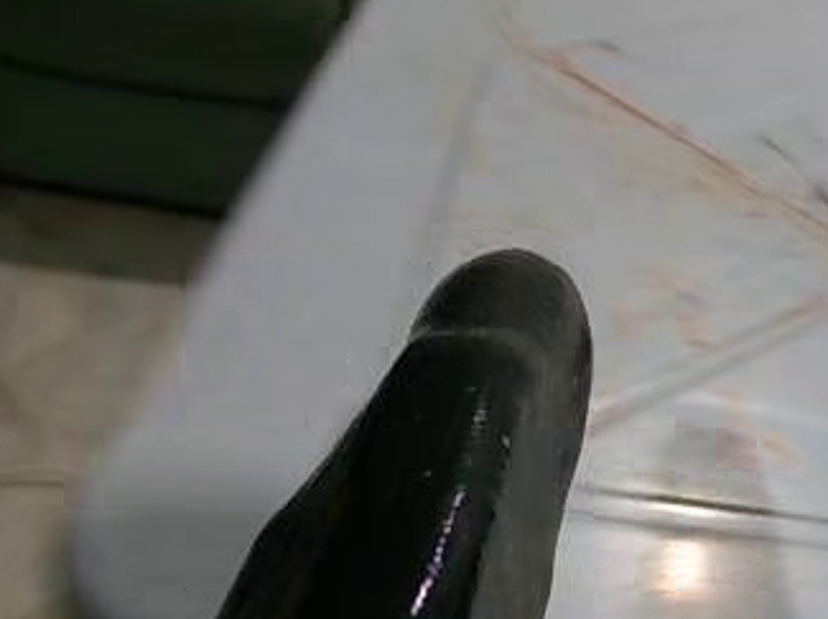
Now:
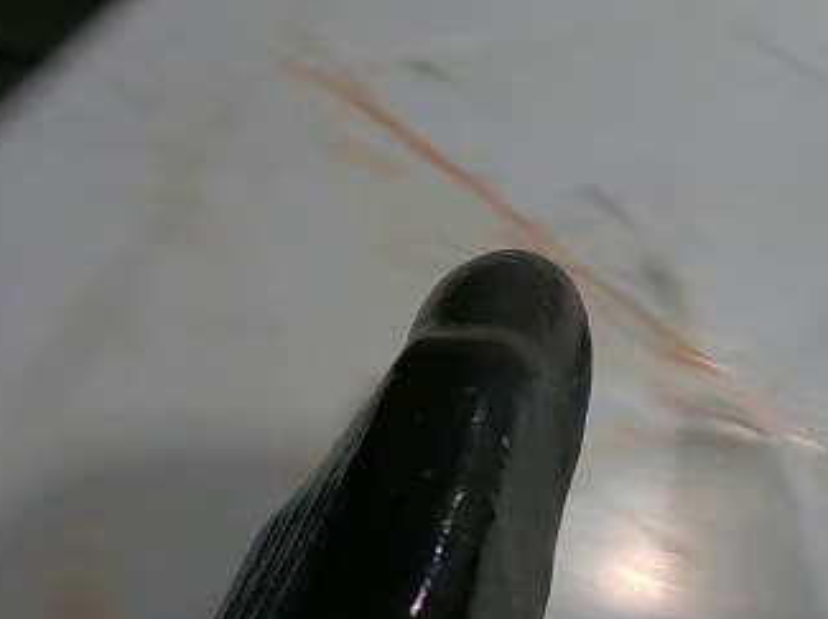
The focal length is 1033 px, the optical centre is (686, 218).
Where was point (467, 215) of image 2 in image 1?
[671, 155]
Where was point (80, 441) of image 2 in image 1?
hidden
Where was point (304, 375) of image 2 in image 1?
[592, 266]
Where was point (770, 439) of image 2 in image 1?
out of view
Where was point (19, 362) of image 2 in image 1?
[395, 254]
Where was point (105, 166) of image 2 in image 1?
[399, 121]
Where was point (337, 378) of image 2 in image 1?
[616, 268]
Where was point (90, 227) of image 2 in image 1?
[406, 164]
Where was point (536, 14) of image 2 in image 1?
[680, 2]
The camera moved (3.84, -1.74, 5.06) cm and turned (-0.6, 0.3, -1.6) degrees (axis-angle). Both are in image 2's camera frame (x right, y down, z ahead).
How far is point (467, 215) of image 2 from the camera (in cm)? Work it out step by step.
In image 1: (671, 155)
Lens distortion: small
Corrected for the turn = (671, 155) rotated by (0.6, -0.3, 1.6) degrees = (667, 144)
Shift in x = 667 - 467 = 200 px
Pixels from centre = 667 - 686 = -19 px
Depth = (focal length * move right - pixels from centre * move ahead) / shift = (1033 * 3.84 - (-19) * 5.06) / 200 = (3966.72 - (-96.14)) / 200 = 4062.86 / 200 = 20.3 cm
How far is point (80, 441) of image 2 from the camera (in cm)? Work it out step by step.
In image 1: hidden, so can't triangulate
Estimated depth: about 13.8 cm
